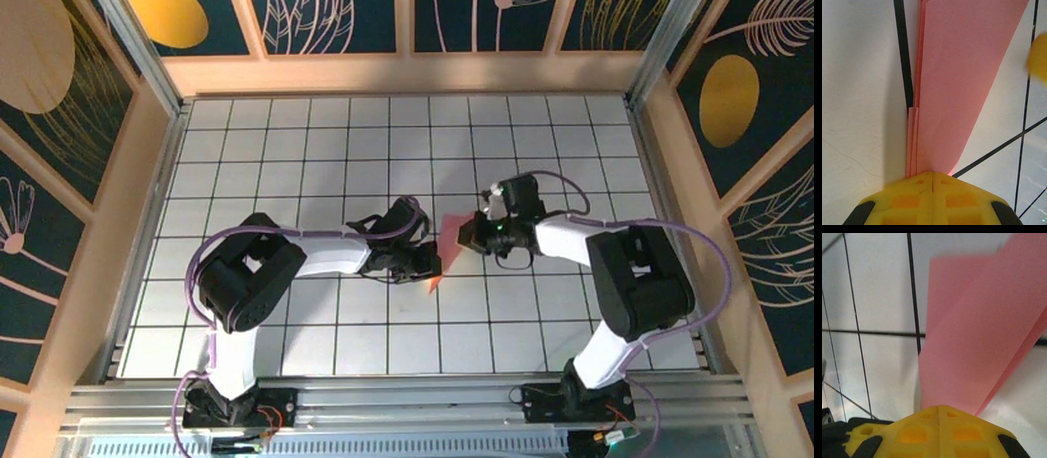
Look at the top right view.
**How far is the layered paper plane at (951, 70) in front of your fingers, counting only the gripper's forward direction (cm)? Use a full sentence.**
In the pointing direction, the distance still to close between the jaws and the layered paper plane at (951, 70) is 1.6 centimetres.

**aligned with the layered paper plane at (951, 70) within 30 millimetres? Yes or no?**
No

